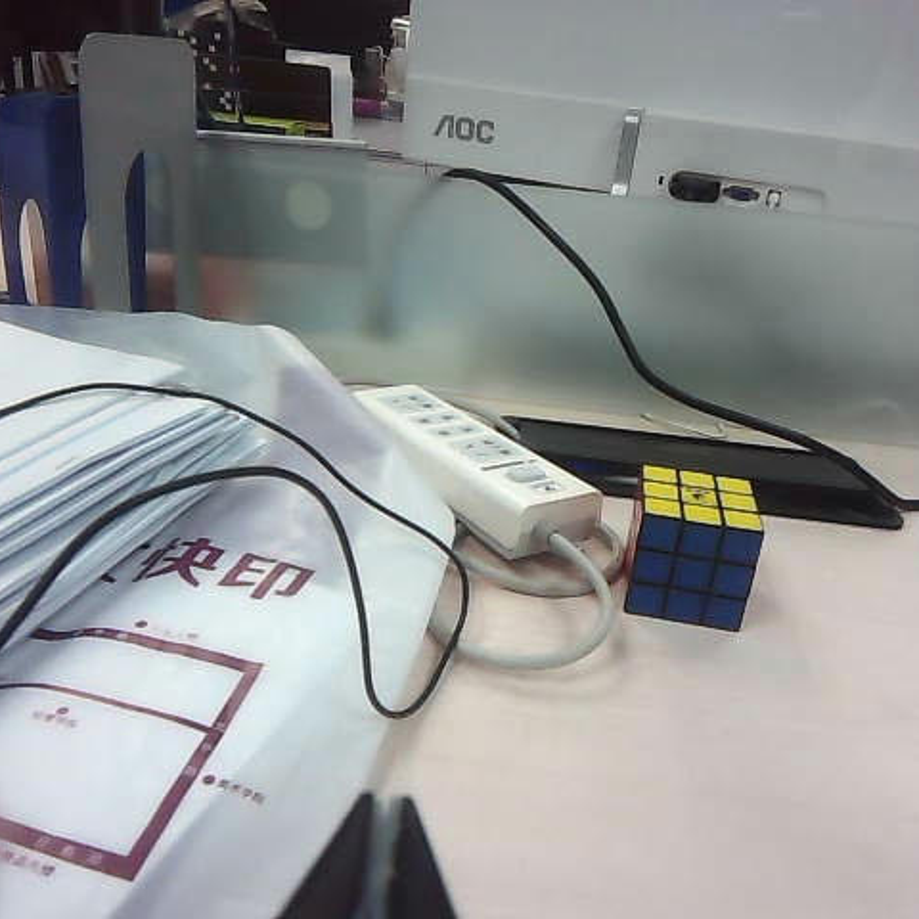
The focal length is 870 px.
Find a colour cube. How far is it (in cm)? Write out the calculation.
Pixel: (697, 544)
Edge pixels: (681, 621), (708, 474)
Apparent size = sqrt((708 - 681)^2 + (621 - 474)^2) = 149 px
Actual size ≈ 7.7 cm
Depth = focal length * actual size / apparent size = 870 * 7.7 / 149 = 45.0 cm
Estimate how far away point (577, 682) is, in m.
0.387
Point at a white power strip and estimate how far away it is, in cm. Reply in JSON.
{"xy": [481, 466], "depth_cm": 48.2}
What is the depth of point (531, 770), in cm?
33.7
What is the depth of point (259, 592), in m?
0.371
